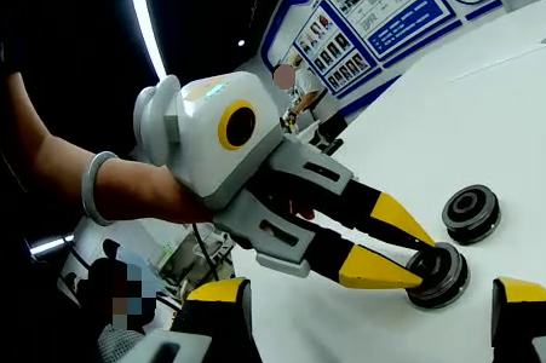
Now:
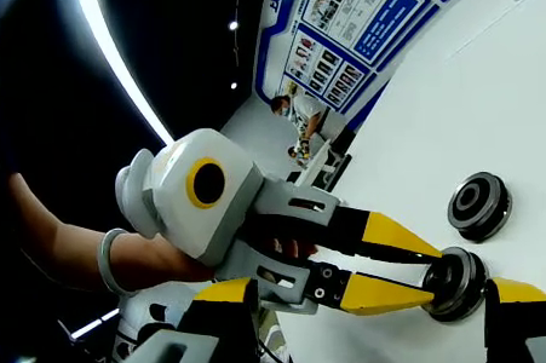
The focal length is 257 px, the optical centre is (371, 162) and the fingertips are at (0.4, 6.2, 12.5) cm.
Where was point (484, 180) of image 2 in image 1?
[482, 193]
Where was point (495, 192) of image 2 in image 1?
[490, 206]
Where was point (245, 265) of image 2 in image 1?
[248, 215]
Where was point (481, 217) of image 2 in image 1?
[473, 223]
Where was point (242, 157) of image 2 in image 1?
[273, 111]
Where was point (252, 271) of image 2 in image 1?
[254, 223]
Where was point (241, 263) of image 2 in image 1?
[244, 212]
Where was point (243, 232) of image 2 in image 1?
[252, 184]
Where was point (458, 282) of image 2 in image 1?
[444, 274]
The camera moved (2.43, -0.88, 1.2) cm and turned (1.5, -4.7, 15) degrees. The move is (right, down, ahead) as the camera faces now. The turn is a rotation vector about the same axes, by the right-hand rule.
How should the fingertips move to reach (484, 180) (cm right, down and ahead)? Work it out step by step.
Match in image 1: (482, 193)
Lens distortion: small
Corrected for the turn = (482, 193) rotated by (-1.5, 4.7, -15) degrees = (513, 167)
Shift in x = 513 − 484 = 29 px
Pixels from centre = 513 − 371 = 142 px
Depth = (focal length × move right − pixels from centre × move ahead) ÷ shift = (257 × 2.43 − 142 × 1.2) ÷ 29 = (624.51 − 170.4) ÷ 29 = 454.11 ÷ 29 = 15.7 cm
Right of the camera ≈ 7.5 cm
Down from the camera ≈ 1.2 cm
From the fingertips = (right, down, depth) − fingertips = (7.5, 1.2, 15.7) − (0.4, 6.2, 12.5) = (7.1, -5.0, 3.2) cm
Is that point where the fingertips would close? no
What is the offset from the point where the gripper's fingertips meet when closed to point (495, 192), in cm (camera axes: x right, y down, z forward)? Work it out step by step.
Match in image 1: (490, 206)
Lens distortion: large, but it has little effect on this depth
Corrected for the turn = (490, 206) rotated by (-1.5, 4.7, -15) degrees = (526, 178)
Shift in x = 526 − 495 = 31 px
Pixels from centre = 526 − 371 = 155 px
Depth = (focal length × move right − pixels from centre × move ahead) ÷ shift = (257 × 2.43 − 155 × 1.2) ÷ 31 = (624.51 − 186) ÷ 31 = 438.51 ÷ 31 = 14.1 cm
Right of the camera ≈ 7.4 cm
Down from the camera ≈ 1.8 cm
From the fingertips = (right, down, depth) − fingertips = (7.4, 1.8, 14.1) − (0.4, 6.2, 12.5) = (7.0, -4.4, 1.6) cm
Is that point where the fingertips would close? no
